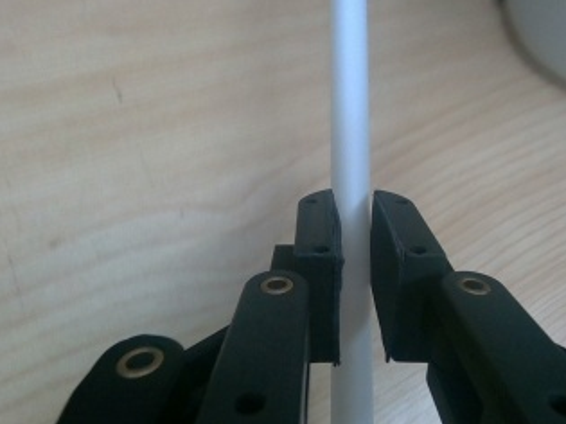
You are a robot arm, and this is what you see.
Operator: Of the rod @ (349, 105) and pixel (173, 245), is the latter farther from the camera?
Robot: Yes
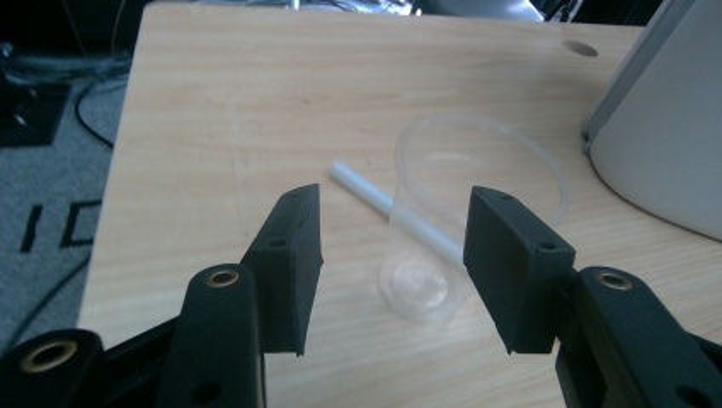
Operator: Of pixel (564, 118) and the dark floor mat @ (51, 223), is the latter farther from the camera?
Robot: Yes
